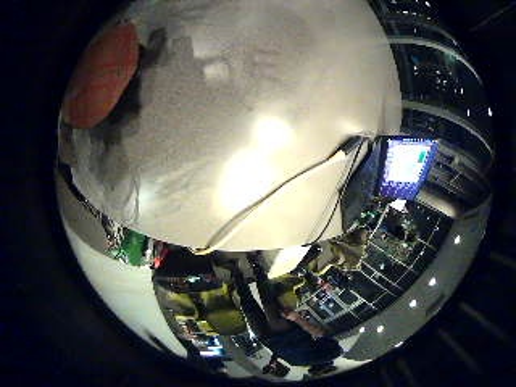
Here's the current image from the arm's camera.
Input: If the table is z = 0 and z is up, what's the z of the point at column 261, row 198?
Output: It's 0.0 in up.
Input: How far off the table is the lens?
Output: It's 4.5 in up.
